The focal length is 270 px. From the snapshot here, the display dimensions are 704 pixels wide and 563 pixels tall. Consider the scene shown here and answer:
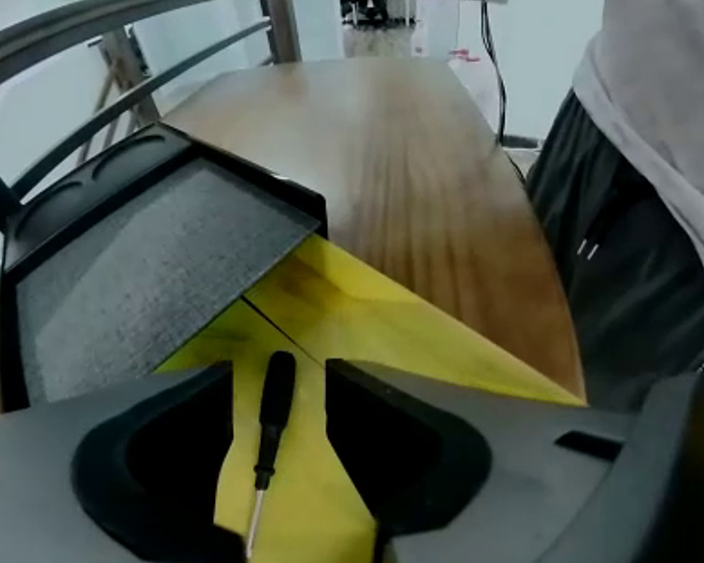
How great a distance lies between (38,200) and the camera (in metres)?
0.13

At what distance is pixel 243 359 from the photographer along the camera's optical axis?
15.9 cm

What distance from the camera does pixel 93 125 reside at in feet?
0.94

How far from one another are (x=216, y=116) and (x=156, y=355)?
17.07 inches

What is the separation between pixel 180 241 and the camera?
0.431 feet

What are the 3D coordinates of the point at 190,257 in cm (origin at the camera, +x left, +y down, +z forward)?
(8.3, -1.0, 12.7)

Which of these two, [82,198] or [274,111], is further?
[274,111]

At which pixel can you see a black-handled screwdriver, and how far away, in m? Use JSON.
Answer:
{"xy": [272, 410], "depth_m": 0.136}

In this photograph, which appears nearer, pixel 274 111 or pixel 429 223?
pixel 429 223

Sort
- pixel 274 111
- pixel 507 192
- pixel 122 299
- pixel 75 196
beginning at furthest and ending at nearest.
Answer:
pixel 274 111
pixel 507 192
pixel 75 196
pixel 122 299

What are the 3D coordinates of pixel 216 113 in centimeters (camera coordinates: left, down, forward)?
(22.7, -29.2, 37.7)

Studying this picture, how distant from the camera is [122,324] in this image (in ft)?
0.34

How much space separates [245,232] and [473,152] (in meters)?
0.27

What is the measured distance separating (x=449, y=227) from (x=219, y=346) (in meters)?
0.19

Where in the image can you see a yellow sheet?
[426, 337]

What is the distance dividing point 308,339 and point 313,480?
0.08m

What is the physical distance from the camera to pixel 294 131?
0.32 metres

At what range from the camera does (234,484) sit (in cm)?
12.2

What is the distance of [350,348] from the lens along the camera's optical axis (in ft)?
0.55
